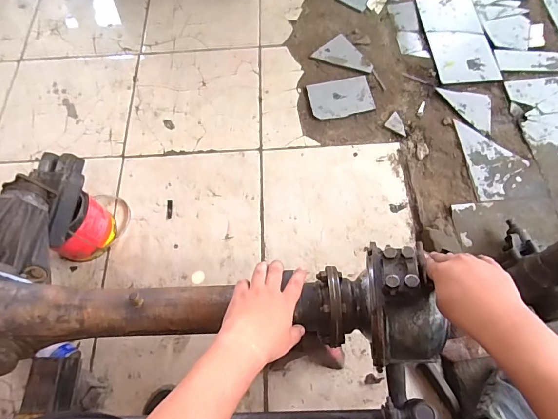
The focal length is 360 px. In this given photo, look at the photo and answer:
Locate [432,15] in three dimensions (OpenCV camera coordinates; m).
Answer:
(0.489, -0.616, 1.138)

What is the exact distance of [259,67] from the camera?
3.705 feet

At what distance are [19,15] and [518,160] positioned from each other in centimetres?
156.7

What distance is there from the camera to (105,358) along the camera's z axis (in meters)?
0.86

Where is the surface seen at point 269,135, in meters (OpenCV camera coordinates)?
(-0.026, -0.211, 1.049)

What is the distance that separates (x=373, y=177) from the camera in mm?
977

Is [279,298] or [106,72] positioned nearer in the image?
[279,298]

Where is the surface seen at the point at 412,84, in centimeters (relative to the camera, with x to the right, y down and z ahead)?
(39.7, -37.1, 106.9)

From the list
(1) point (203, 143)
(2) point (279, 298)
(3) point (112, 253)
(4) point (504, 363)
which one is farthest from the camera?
(1) point (203, 143)

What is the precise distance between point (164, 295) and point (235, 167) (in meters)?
0.51

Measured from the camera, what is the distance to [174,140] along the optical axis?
1.05 meters

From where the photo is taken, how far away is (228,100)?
1.10 meters

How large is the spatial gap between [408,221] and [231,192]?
472 millimetres

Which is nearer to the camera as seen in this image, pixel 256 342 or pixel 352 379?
pixel 256 342

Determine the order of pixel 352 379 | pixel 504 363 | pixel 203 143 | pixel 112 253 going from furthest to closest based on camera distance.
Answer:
pixel 203 143
pixel 112 253
pixel 352 379
pixel 504 363

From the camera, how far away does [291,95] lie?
1.09m

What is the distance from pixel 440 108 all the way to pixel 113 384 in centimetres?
110.0

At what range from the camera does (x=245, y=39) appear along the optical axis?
3.808 feet

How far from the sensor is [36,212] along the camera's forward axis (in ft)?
2.30

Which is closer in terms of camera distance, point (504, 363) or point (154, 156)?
point (504, 363)

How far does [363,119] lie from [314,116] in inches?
5.62

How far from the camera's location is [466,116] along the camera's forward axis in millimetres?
1006

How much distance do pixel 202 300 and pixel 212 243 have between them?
38.8 cm
